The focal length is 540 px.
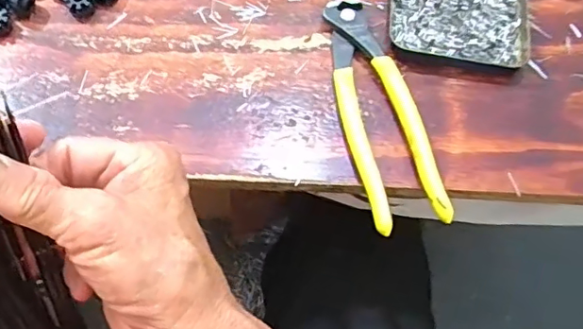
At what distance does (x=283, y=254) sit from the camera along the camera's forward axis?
530 mm

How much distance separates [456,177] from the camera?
347 millimetres

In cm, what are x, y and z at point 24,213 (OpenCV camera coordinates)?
(-10.7, 2.0, 21.3)

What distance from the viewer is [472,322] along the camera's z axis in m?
0.99

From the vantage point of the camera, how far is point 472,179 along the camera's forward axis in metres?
0.35

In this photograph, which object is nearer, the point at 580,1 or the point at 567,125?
the point at 567,125

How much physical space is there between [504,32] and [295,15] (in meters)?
0.15

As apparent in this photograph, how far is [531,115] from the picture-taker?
1.230 feet

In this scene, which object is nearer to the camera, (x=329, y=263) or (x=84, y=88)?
(x=84, y=88)

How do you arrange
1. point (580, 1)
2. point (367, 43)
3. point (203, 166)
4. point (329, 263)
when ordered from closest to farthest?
point (203, 166) < point (367, 43) < point (580, 1) < point (329, 263)

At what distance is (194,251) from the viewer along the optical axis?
0.745ft

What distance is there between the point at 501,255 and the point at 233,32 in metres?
0.77

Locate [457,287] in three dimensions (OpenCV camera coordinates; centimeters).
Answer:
(30.6, 22.9, 101.9)

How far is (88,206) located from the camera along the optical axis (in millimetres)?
217

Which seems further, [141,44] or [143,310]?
[141,44]

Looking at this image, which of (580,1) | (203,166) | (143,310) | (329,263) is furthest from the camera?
(329,263)

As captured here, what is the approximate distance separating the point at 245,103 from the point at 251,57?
0.124 feet

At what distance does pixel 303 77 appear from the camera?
37.2 cm

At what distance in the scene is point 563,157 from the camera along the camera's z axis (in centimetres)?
36.1

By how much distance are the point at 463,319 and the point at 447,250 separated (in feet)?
0.42

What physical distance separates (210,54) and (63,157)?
155mm

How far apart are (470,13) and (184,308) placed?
0.30 m

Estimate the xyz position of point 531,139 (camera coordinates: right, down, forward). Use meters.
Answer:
(0.158, -0.016, 0.367)
